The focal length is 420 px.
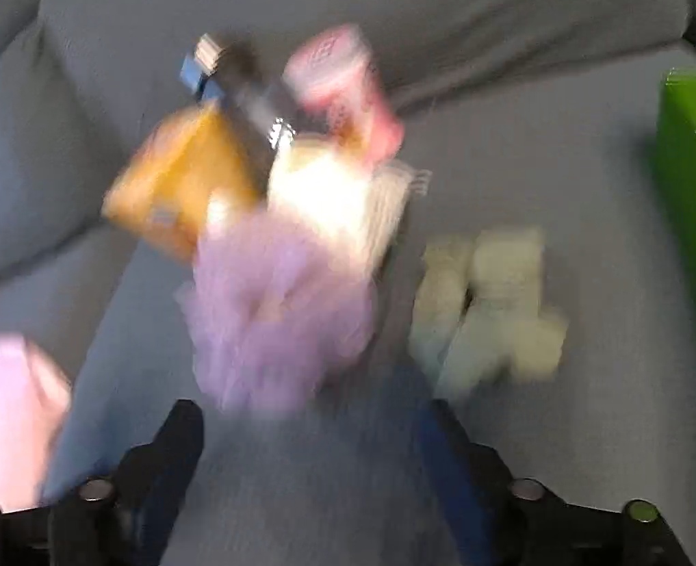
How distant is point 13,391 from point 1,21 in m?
0.576

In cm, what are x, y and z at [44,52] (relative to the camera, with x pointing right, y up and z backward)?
(-37.6, 30.0, -37.6)

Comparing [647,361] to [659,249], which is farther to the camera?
[659,249]

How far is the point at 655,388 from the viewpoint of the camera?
16.1 centimetres

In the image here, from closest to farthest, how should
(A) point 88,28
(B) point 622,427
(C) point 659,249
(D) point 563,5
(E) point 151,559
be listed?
(E) point 151,559 → (B) point 622,427 → (C) point 659,249 → (D) point 563,5 → (A) point 88,28

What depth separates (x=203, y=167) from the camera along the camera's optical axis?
0.984ft

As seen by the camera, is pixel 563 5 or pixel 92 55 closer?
pixel 563 5

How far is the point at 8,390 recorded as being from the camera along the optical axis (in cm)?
38.3

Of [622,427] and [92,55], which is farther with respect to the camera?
[92,55]

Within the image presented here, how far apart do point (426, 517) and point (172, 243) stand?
0.279m

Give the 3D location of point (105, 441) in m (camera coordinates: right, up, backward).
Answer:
(-0.200, -0.132, -0.294)

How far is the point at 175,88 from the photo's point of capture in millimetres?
372

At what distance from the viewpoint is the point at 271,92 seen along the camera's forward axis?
1.044 feet

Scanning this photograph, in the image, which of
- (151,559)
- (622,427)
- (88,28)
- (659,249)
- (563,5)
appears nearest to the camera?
(151,559)

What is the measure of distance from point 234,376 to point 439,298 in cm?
12.6

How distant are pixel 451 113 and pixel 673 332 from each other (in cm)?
25.0

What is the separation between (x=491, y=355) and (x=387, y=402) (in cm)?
6.6

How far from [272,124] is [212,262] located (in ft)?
0.434

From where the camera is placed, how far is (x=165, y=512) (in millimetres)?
76

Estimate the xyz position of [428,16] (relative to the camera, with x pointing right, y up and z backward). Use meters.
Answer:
(0.069, 0.214, -0.289)

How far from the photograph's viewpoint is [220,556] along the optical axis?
200 mm

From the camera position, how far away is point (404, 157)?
0.329 metres

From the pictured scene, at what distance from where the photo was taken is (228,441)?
0.246 meters
